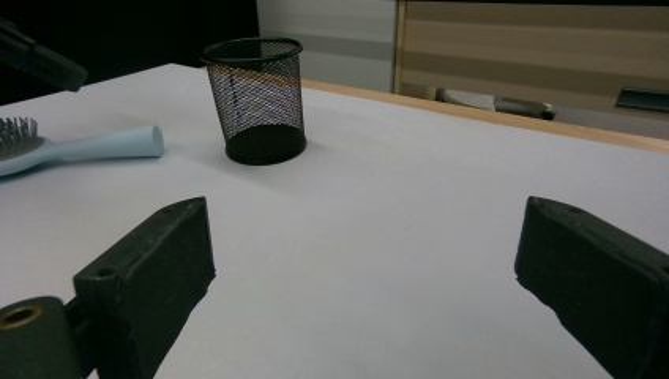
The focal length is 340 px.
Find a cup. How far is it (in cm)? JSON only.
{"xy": [257, 101], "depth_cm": 29.1}
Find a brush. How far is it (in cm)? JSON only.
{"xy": [79, 146], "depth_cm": 32.9}
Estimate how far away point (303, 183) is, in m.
0.296
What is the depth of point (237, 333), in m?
0.176
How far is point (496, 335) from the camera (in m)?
0.171
